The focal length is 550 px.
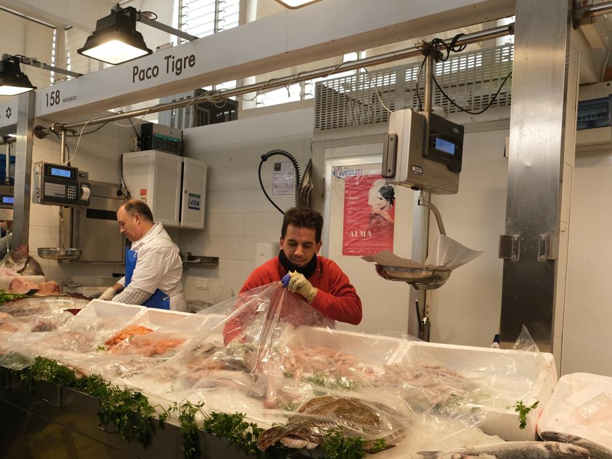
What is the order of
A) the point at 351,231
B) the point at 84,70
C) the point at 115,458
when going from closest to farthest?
1. the point at 115,458
2. the point at 351,231
3. the point at 84,70

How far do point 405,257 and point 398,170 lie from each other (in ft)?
5.13

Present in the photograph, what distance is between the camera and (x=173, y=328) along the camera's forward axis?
106 inches

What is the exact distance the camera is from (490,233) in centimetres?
396

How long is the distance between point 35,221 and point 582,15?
5136 mm

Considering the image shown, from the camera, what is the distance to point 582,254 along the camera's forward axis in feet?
11.8

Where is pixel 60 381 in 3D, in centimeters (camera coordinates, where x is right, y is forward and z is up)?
(-100, 215, -61)

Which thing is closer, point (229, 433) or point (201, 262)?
point (229, 433)

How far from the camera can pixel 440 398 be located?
5.58 ft

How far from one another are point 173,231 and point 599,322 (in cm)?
475

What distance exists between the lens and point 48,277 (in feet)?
18.4

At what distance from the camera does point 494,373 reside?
6.73ft

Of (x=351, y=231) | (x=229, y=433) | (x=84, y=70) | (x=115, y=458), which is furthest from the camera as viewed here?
(x=84, y=70)

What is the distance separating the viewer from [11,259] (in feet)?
17.0

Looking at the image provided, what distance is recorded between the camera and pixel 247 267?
6.10 metres

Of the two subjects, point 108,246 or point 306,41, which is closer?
point 306,41

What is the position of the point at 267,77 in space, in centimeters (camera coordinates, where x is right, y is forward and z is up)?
(-57, 810, 227)

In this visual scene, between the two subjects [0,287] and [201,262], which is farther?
[201,262]

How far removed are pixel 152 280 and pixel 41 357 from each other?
5.32 ft

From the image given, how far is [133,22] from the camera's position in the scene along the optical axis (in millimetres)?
3643

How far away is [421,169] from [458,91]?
1.51m

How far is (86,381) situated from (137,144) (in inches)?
185

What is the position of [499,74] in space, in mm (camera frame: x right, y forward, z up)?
(1352, 3919, 1087)
